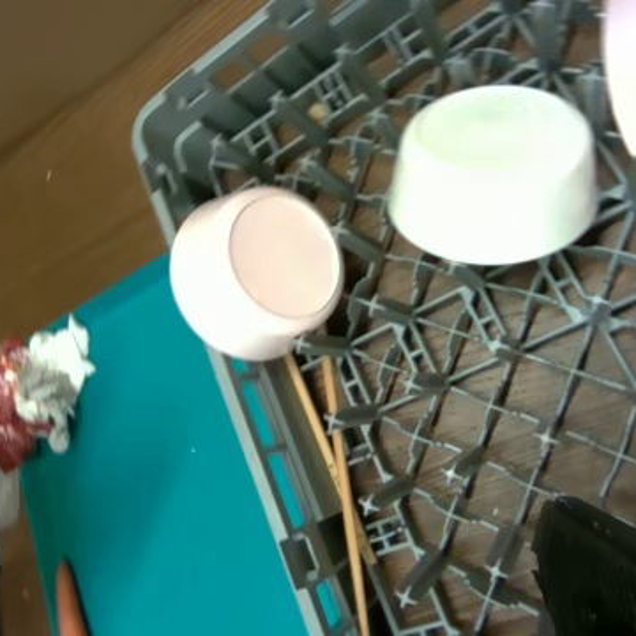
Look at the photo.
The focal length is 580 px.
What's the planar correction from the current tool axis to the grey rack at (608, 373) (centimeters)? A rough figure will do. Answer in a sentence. Move 21 cm to the right and 11 cm down.
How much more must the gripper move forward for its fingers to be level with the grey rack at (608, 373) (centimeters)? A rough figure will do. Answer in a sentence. The grey rack at (608, 373) is 23 cm ahead.
